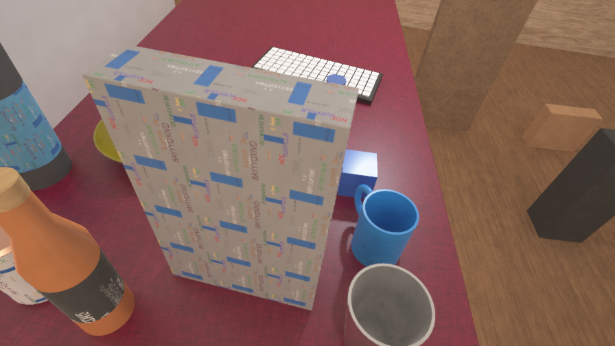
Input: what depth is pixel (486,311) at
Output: 137.7 centimetres.
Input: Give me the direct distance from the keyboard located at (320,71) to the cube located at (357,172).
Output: 37.6 centimetres.
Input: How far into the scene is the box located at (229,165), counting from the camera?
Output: 26.2 centimetres.
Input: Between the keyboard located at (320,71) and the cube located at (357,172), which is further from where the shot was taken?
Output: The keyboard.
